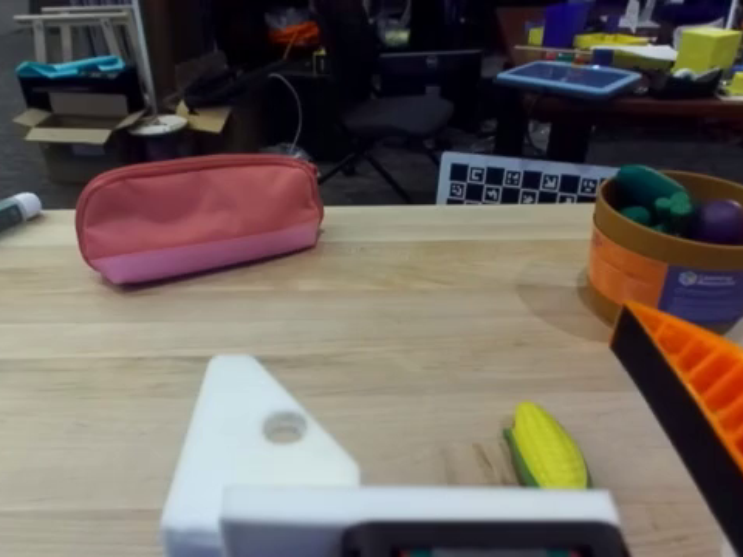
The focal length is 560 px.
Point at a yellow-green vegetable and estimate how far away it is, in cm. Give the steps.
Position in the image: (545, 446)
Edge pixels: (517, 472), (569, 433)
Size in the image = sqrt((569 - 517)^2 + (472 - 433)^2) = 65 px
True size: about 3.9 cm
Distance = focal length * true size / size in the image = 560 * 3.9 / 65 = 33.6 cm
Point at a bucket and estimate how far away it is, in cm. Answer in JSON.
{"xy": [684, 254], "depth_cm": 39.9}
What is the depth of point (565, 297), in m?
0.511
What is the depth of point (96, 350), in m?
0.455
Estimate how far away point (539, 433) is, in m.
0.343
